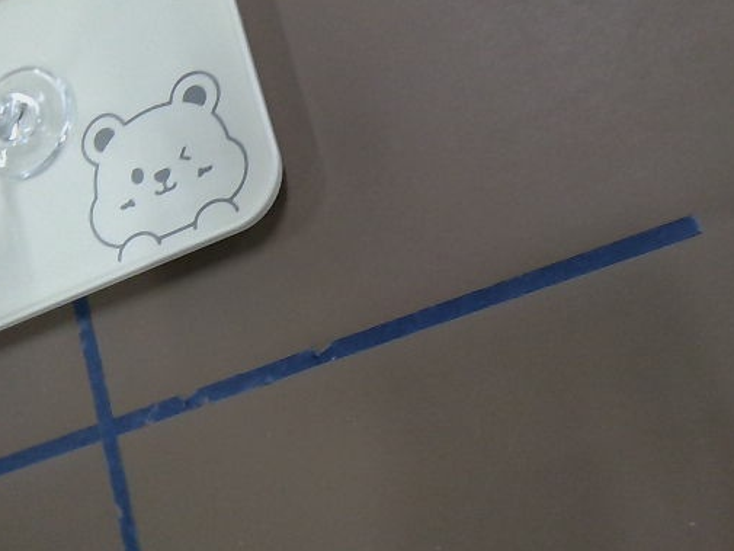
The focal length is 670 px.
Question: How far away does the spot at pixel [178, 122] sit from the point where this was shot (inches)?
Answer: 16 in.

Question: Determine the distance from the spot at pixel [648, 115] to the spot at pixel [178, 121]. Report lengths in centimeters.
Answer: 26 cm.

